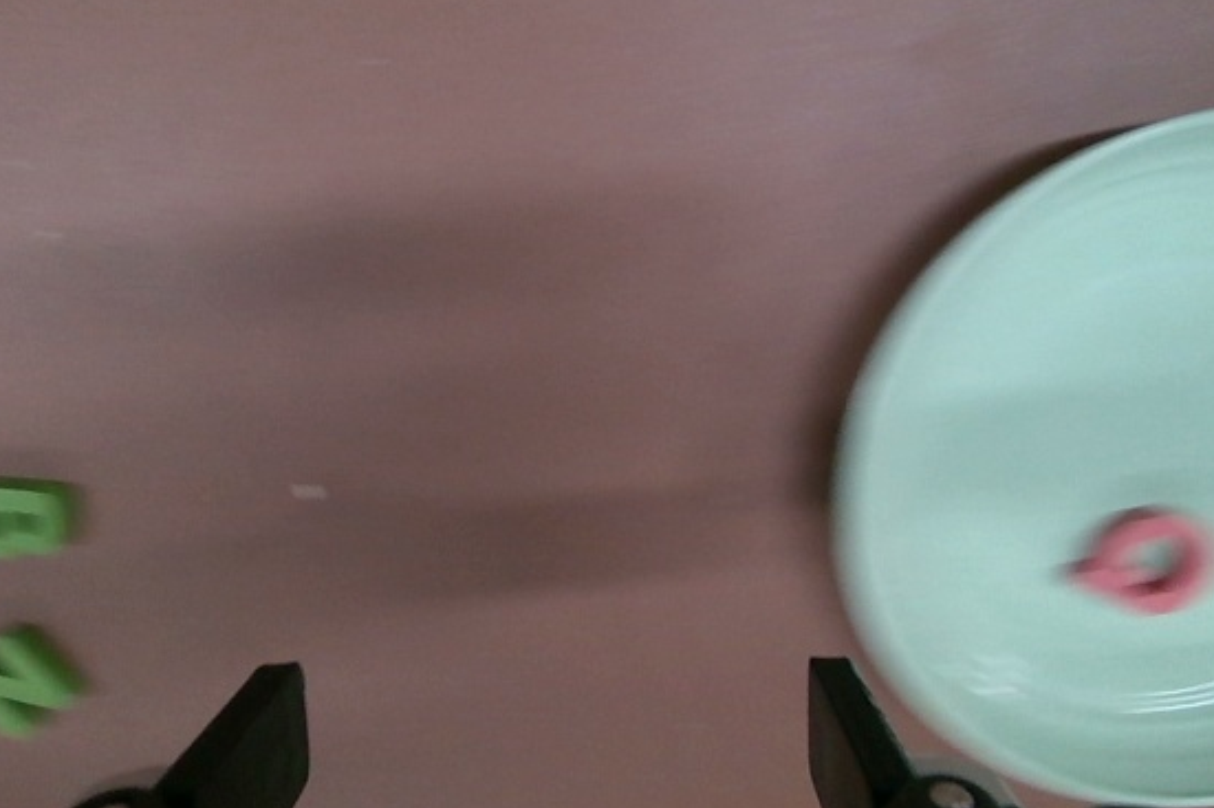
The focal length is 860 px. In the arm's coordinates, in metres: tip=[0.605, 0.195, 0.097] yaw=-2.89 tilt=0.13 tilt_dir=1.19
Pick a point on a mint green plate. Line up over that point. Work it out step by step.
Mint green plate: pixel (1100, 355)
Where the gripper would land: (599, 488)
Error right in the image ≈ 0.142 m
Error up in the image ≈ 0.044 m
Image right, in the arm's axes = (cos(yaw), sin(yaw)) = (cos(-2.89), sin(-2.89)) = (-0.969, -0.249)
Image up, in the arm's axes = (-sin(yaw), cos(yaw)) = (0.249, -0.969)
Move = error right · image right + error up · image up = 0.142 · (-0.969, -0.249) + 0.044 · (0.249, -0.969) = (-0.127, -0.078) m
Target = tip + move = (0.605, 0.195) + (-0.127, -0.078) = (0.478, 0.117) m
Length of the move = √((-0.127)² + (-0.078)²) = 0.149 m
Lined up to begin with (within 0.02 m)? 0.149 ≥ 0.02, so no
